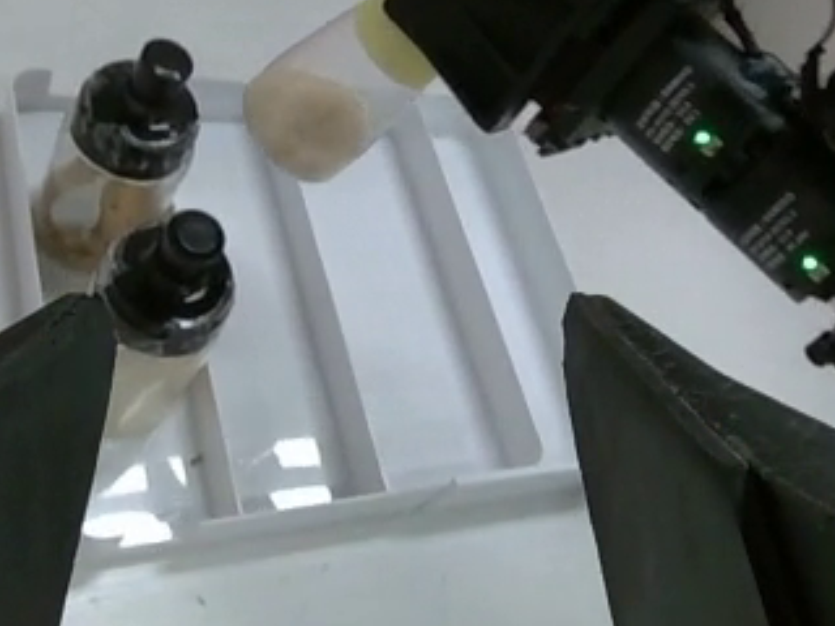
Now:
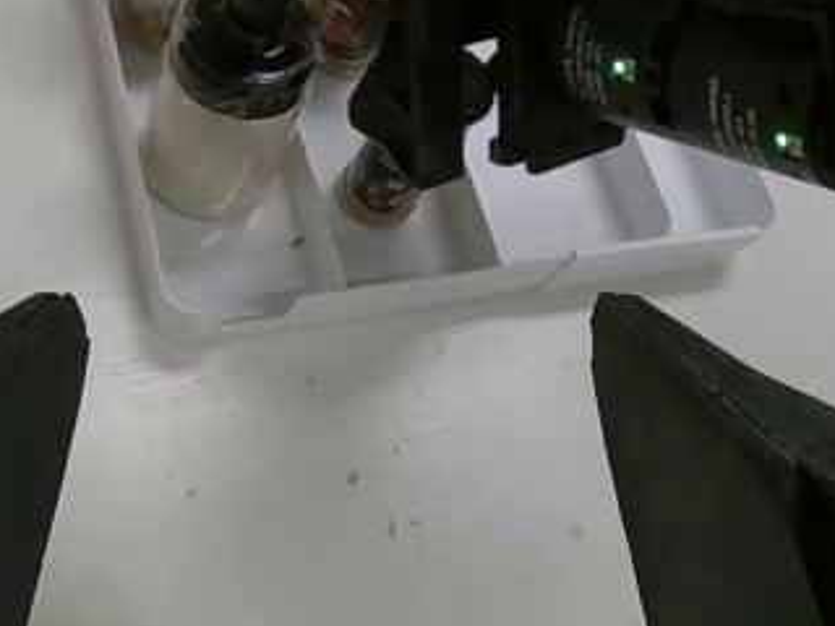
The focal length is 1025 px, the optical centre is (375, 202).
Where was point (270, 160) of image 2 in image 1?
[176, 385]
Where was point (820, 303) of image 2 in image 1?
hidden
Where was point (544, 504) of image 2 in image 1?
out of view
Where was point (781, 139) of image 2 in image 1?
moved
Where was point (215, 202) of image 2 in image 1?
[119, 414]
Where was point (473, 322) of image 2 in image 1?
[357, 541]
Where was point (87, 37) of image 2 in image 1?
[6, 248]
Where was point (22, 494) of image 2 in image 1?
on the gripper
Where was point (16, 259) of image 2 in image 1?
out of view
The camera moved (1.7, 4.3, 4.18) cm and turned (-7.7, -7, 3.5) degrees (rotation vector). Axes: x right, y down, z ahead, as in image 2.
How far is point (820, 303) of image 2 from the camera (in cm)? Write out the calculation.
In image 1: hidden, so can't triangulate
Depth ≈ 57.6 cm
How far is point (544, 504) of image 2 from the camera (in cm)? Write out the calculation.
In image 1: out of view, so can't triangulate
Depth ≈ 46.6 cm
